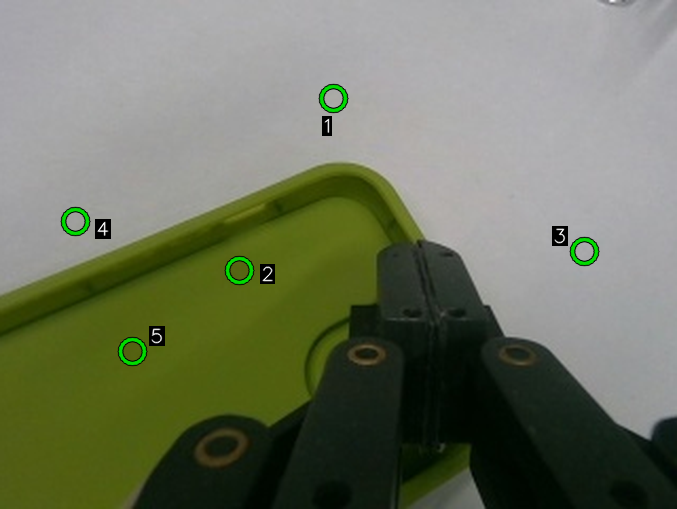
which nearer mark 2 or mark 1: mark 2
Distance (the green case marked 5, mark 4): 3.8 cm
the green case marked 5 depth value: 11.0 cm
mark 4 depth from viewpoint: 12.2 cm
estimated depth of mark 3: 12.6 cm
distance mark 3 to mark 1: 8.8 cm
